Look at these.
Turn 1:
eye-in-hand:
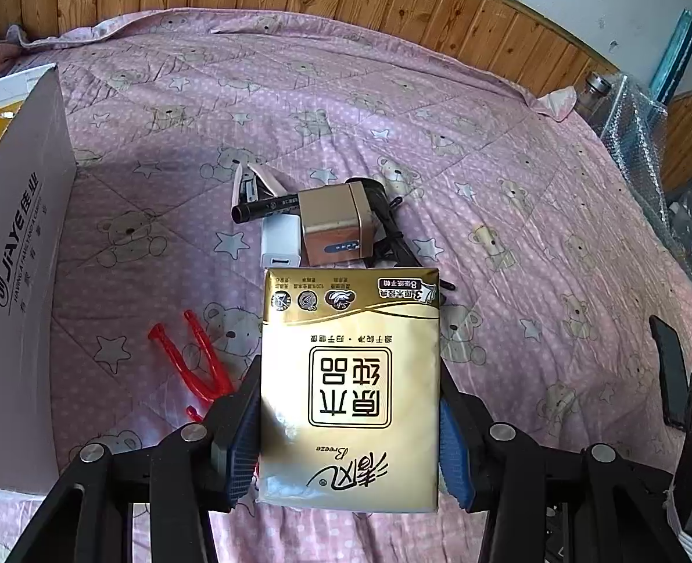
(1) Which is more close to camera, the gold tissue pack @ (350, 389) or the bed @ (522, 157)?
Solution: The gold tissue pack.
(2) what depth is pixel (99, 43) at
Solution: Approx. 40.6 centimetres.
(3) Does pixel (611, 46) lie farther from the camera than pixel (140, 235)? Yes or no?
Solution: Yes.
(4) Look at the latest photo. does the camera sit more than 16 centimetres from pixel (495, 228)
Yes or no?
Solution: Yes.
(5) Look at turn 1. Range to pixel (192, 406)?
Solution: Approx. 20.2 centimetres.
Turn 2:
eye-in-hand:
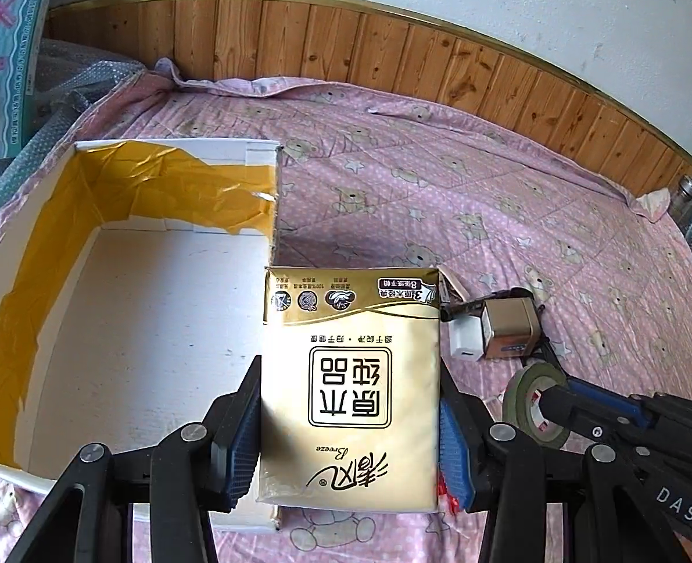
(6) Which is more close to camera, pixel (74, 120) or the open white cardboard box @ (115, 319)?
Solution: The open white cardboard box @ (115, 319).
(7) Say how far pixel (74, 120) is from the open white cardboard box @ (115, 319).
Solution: Approx. 45.4 centimetres.
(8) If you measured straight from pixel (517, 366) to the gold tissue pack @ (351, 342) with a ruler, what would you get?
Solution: Approx. 31.9 centimetres.
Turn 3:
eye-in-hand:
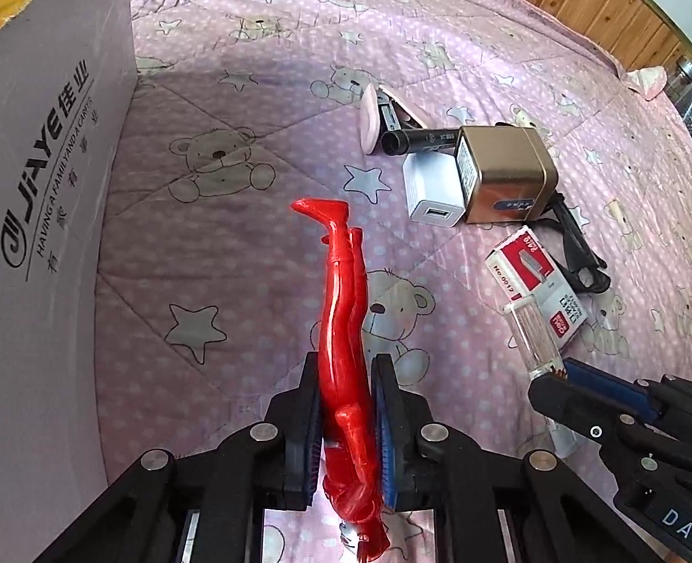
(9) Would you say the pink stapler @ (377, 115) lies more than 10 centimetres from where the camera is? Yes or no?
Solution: Yes.
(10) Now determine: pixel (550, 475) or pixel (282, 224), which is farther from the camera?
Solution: Pixel (282, 224).
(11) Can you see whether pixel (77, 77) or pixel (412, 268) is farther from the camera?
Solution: Pixel (412, 268).
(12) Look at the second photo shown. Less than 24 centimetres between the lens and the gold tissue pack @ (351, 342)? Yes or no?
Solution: Yes.
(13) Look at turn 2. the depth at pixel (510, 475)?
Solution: Approx. 6.3 centimetres.
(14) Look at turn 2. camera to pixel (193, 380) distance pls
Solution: Approx. 27.8 centimetres.
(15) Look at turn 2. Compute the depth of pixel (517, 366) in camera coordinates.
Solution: Approx. 34.7 centimetres.
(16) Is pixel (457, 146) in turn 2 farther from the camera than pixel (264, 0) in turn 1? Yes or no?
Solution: Yes.
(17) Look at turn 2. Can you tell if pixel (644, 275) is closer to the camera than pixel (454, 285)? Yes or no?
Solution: No.
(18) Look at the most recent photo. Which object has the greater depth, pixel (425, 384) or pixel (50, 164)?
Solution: Pixel (425, 384).
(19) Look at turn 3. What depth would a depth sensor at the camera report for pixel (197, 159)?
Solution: Approx. 19.1 centimetres.
